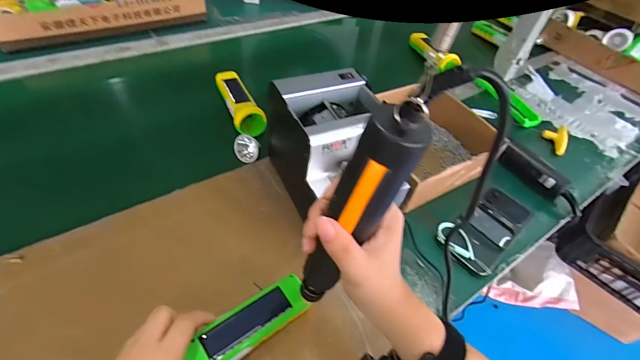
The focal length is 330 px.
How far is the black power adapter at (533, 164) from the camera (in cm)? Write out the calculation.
Opposite edges: (503, 145), (568, 191)
Real span: about 13.5 cm
Span in pixels = sqrt((568 - 503)^2 + (191 - 145)^2) = 80 px
Distance from the camera = focal length * real span / span in pixels = 330 * 13.5 / 80 = 55.7 cm
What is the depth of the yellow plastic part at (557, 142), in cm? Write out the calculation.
Opposite edges: (561, 125), (561, 156)
Real span: about 5.9 cm
Span in pixels = 156 - 125 = 31 px
Distance from the camera = focal length * real span / span in pixels = 330 * 5.9 / 31 = 62.8 cm
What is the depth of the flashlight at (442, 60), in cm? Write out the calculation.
Opposite edges: (411, 33), (460, 65)
Real span: about 14.2 cm
Span in pixels = sqrt((460 - 411)^2 + (65 - 33)^2) = 59 px
Distance from the camera = focal length * real span / span in pixels = 330 * 14.2 / 59 = 79.4 cm
